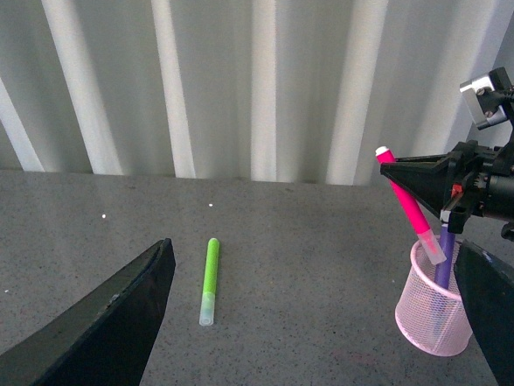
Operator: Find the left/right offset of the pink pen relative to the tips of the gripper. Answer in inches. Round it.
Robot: Right: 5 in
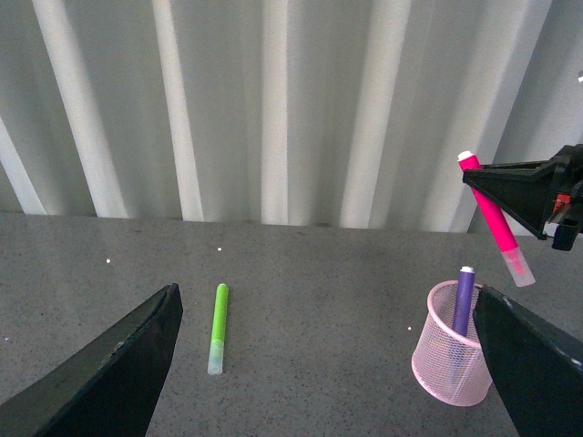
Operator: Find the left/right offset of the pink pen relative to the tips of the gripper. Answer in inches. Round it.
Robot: Right: 5 in
